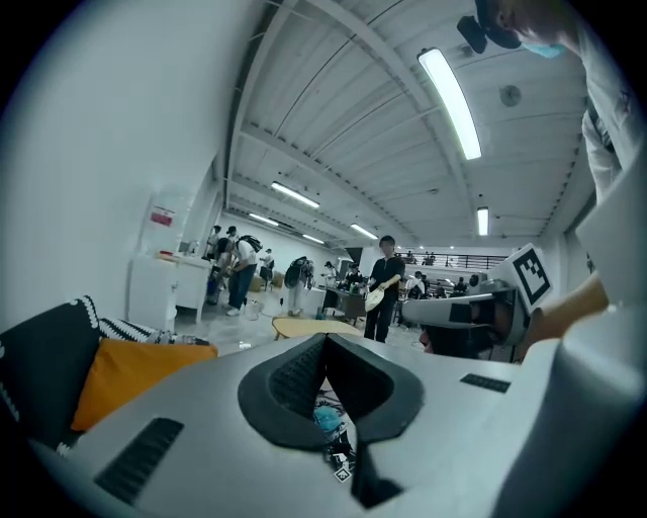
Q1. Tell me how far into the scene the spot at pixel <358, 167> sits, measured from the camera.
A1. about 235.0 cm

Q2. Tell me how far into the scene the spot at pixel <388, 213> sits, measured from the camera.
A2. about 366.4 cm

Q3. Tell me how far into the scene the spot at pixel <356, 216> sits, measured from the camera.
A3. about 424.6 cm

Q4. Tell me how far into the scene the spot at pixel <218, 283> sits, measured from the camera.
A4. about 242.2 cm

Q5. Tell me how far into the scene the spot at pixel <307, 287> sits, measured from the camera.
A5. about 307.0 cm

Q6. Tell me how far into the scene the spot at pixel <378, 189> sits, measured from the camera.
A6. about 281.9 cm

